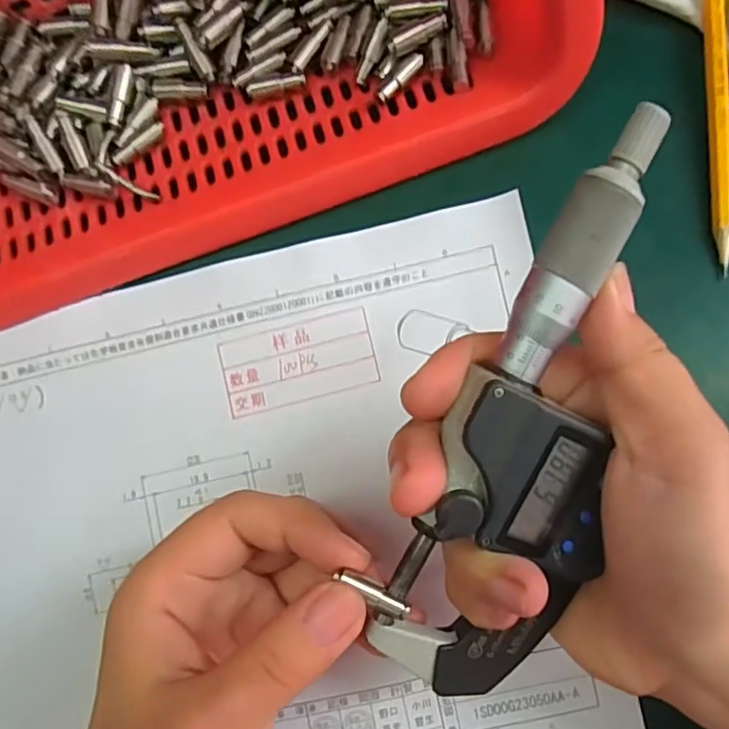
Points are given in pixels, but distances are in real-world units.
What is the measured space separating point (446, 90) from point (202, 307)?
12.6cm

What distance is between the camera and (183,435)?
25.7 centimetres

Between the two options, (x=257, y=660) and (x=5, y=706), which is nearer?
(x=257, y=660)

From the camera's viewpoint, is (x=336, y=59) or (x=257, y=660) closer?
(x=257, y=660)

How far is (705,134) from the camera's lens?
22.8cm

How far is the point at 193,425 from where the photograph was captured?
0.257 m

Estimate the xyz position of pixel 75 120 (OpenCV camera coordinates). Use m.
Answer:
(-0.107, -0.090, 0.273)

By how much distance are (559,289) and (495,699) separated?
15.8 centimetres

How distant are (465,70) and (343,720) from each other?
9.76 inches

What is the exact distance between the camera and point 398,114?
0.815ft

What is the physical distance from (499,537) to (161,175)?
0.197m

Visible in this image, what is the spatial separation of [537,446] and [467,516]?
2.5 cm

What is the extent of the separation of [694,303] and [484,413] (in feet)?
0.441

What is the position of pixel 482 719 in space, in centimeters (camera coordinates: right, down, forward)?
(4.4, 13.4, 20.9)

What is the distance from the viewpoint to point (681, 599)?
13.0 centimetres

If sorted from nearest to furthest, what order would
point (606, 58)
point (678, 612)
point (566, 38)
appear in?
1. point (678, 612)
2. point (566, 38)
3. point (606, 58)

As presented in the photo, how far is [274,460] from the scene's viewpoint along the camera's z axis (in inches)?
9.79

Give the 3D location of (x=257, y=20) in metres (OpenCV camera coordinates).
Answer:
(-0.038, -0.131, 0.271)

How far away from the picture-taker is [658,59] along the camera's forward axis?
0.241 metres

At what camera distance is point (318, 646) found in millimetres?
154

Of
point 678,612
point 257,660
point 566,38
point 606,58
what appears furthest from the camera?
point 606,58

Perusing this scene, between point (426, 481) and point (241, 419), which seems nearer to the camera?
point (426, 481)

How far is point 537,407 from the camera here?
0.144 m
